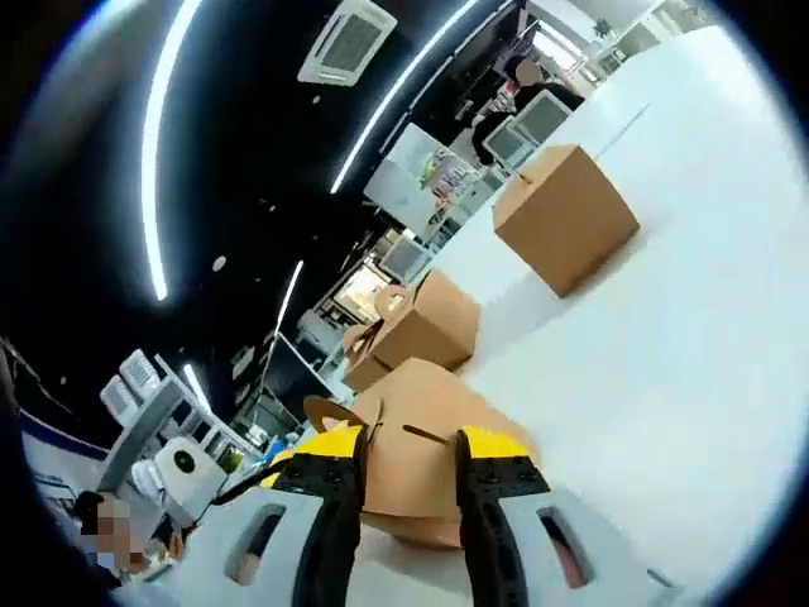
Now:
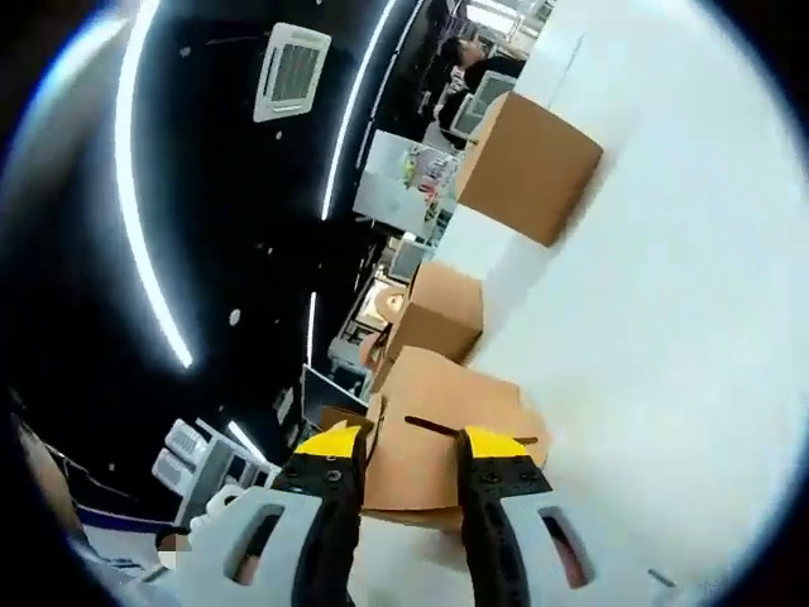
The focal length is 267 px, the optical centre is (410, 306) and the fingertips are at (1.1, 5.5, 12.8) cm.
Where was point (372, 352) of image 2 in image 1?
[354, 342]
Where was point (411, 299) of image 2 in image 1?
[414, 305]
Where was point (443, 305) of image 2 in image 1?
[442, 319]
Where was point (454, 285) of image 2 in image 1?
[456, 303]
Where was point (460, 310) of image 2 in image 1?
[457, 329]
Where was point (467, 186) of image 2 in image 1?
[508, 219]
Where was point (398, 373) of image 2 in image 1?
[400, 382]
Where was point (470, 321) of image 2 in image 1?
[464, 343]
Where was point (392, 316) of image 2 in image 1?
[386, 314]
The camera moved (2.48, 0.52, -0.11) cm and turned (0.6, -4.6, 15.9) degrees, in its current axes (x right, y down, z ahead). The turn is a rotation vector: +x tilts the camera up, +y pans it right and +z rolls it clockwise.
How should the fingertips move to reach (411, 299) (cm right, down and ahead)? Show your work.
Match in image 1: (414, 305)
Lens distortion: small
Corrected for the turn = (414, 305) rotated by (-0.6, 4.6, -15.9) degrees = (435, 304)
Disparity in x = 435 − 411 = 24 px
Pixels from centre = 435 − 410 = 25 px
Depth = (focal length × move right − pixels from centre × move ahead) ÷ disparity = (267 × 2.48 − 25 × (-0.11)) ÷ 24 = (662.16 − (-2.75)) ÷ 24 = 664.91 ÷ 24 = 27.7 cm
Right of the camera = (x − centre x) × depth ÷ focal length = (411 − 410) × 27.7 ÷ 267 = 0.1 cm
Down from the camera = (y − centre y) × depth ÷ focal length = (299 − 306) × 27.7 ÷ 267 = -0.7 cm
From the fingertips = (right, down, depth) − fingertips = (0.1, -0.7, 27.7) − (1.1, 5.5, 12.8) = (-1.0, -6.2, 14.9) cm
Between the fingers? no
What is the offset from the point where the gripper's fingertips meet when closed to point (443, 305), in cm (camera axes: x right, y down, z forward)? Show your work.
Match in image 1: (442, 319)
Lens distortion: small
Corrected for the turn = (442, 319) rotated by (-0.6, 4.6, -15.9) degrees = (467, 310)
Disparity in x = 467 − 443 = 24 px
Pixels from centre = 467 − 410 = 57 px
Depth = (focal length × move right − pixels from centre × move ahead) ÷ disparity = (267 × 2.48 − 57 × (-0.11)) ÷ 24 = (662.16 − (-6.27)) ÷ 24 = 668.43 ÷ 24 = 27.9 cm
Right of the camera = (x − centre x) × depth ÷ focal length = (443 − 410) × 27.9 ÷ 267 = 3.4 cm
Down from the camera = (y − centre y) × depth ÷ focal length = (305 − 306) × 27.9 ÷ 267 = -0.1 cm
From the fingertips = (right, down, depth) − fingertips = (3.4, -0.1, 27.9) − (1.1, 5.5, 12.8) = (2.3, -5.6, 15.1) cm
Between the fingers? no
